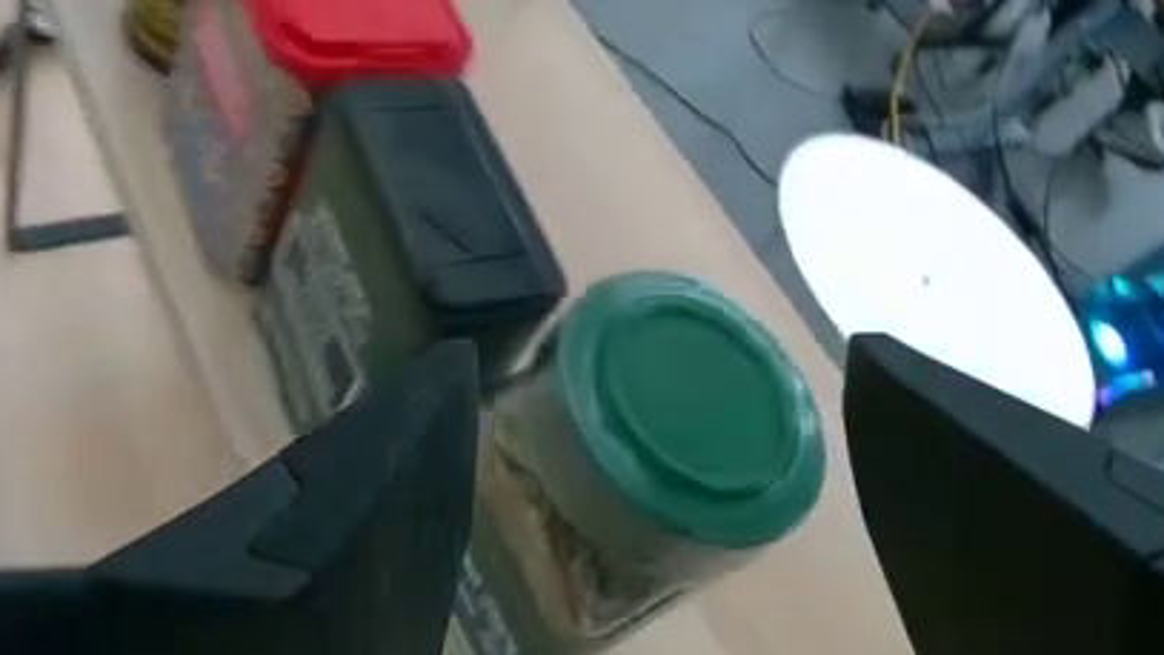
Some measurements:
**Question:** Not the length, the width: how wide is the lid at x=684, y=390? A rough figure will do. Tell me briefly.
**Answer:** My estimate is 2 inches.

